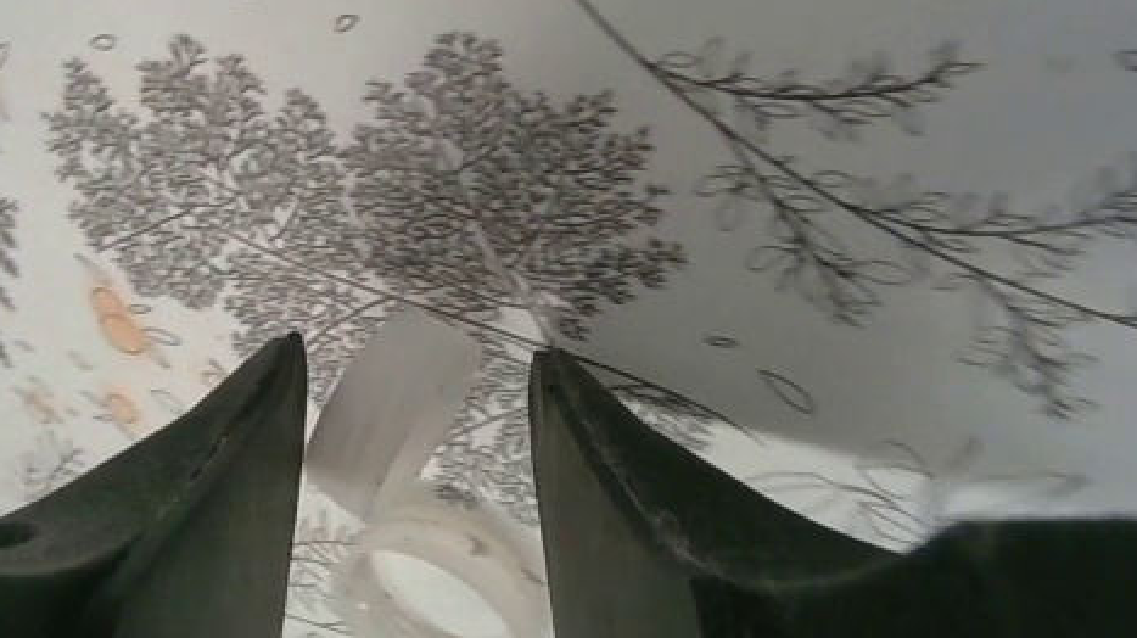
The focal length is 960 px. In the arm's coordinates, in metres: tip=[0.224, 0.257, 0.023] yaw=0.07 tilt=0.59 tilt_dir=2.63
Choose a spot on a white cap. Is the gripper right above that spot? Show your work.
White cap: pixel (434, 602)
Going straight down, the gripper lands at: (450, 330)
Offset right in the image ≈ -0.003 m
Offset up in the image ≈ -0.071 m
Image right, in the arm's axes = (cos(yaw), sin(yaw)) = (cos(0.07), sin(0.07)) = (0.998, 0.070)
Image up, in the arm's axes = (-sin(yaw), cos(yaw)) = (-0.070, 0.998)
Move = offset right × image right + offset up × image up = -0.003 × (0.998, 0.070) + (-0.071) × (-0.070, 0.998) = (0.002, -0.071) m
Goal = tip + move = (0.224, 0.257) + (0.002, -0.071) = (0.226, 0.186) m
Distance to move = √(0.002² + (-0.071)²) = 0.071 m
Lined up (within 0.02 m)? 0.071 ≥ 0.02, so no
